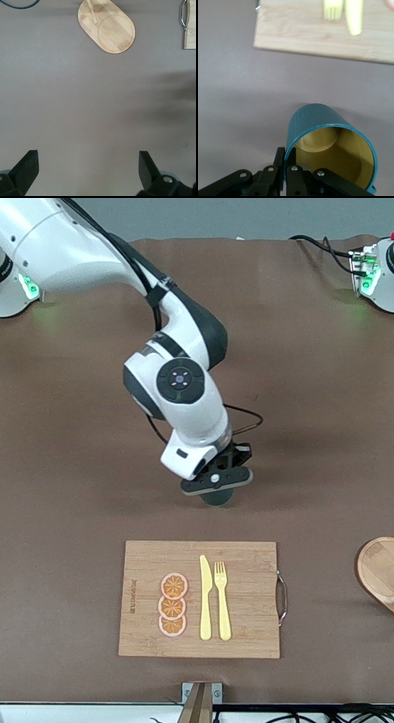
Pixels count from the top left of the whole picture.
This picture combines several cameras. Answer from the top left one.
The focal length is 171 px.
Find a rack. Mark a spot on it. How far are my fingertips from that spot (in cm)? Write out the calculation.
Where the fingertips would meet: pixel (88, 160), depth: about 16.4 cm
Rack: pixel (109, 26), depth: about 58.5 cm
Forward = object depth - fingertip depth = 58.5 - 16.4 = 42.1 cm
Right of the fingertips: about 4.6 cm
Down from the fingertips: about -30.3 cm
Distance = sqrt(forward^2 + right^2 + down^2) = sqrt(42.1^2 + 4.6^2 + (-30.3)^2) = 52.1 cm
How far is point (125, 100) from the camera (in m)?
0.632
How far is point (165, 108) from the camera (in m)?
0.634
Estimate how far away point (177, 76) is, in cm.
61.6
